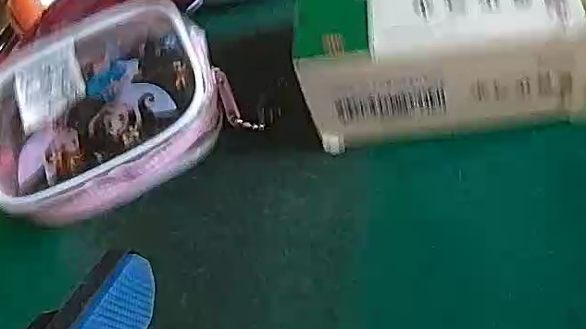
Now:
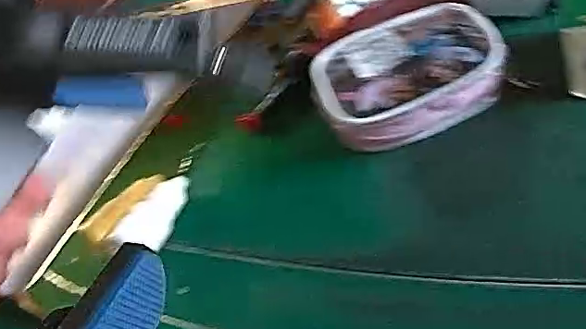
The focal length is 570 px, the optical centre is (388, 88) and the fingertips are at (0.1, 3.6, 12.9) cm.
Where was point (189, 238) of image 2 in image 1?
out of view
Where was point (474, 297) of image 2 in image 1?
out of view
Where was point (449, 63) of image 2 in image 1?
[132, 112]
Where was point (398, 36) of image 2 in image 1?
[78, 59]
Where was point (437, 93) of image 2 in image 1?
[114, 161]
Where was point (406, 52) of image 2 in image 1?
[82, 89]
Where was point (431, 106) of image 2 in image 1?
[108, 178]
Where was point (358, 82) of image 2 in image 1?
[22, 136]
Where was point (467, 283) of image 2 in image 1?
out of view
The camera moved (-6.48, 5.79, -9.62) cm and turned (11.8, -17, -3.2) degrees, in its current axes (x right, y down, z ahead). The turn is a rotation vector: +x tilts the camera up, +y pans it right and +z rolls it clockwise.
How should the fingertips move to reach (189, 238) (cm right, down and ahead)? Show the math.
Same point in image 1: out of view, so can't triangulate
Estimated depth ~ 30.2 cm
Right of the camera ~ -11.3 cm
Down from the camera ~ 8.6 cm
Offset = (right, down, depth) - fingertips = (-11.3, 8.6, 30.2) - (0.1, 3.6, 12.9) = (-11.4, 5.0, 17.3) cm
If I closed now, would that point be between the fingertips? no
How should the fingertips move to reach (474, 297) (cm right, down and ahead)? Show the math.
Same point in image 1: out of view, so can't triangulate
Estimated depth ~ 21.9 cm
Right of the camera ~ 3.5 cm
Down from the camera ~ 8.5 cm
Offset = (right, down, depth) - fingertips = (3.5, 8.5, 21.9) - (0.1, 3.6, 12.9) = (3.4, 4.9, 9.0) cm
If I closed now, would that point be between the fingertips? no
